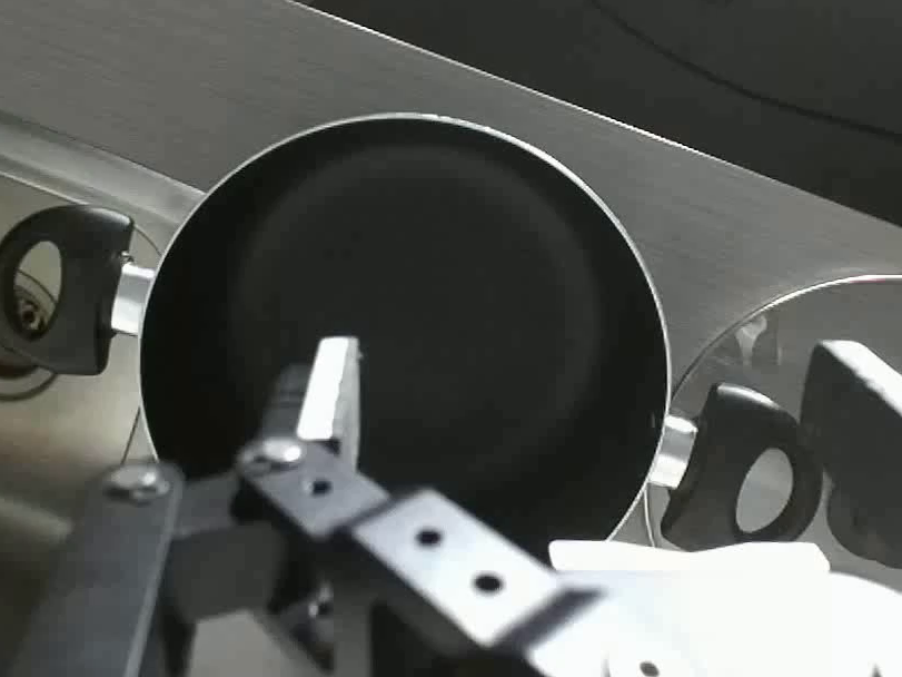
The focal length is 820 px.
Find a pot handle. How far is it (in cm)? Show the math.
Position in the image: (89, 229)
Opposite edges: (36, 364), (72, 206)
Apparent size = √((72 - 36)² + (364 - 206)²) = 162 px
Actual size ≈ 7.6 cm
Distance = focal length · actual size / apparent size = 820 · 7.6 / 162 = 38.5 cm
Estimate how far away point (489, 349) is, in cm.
46.1
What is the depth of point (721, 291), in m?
0.460
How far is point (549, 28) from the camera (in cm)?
118.5
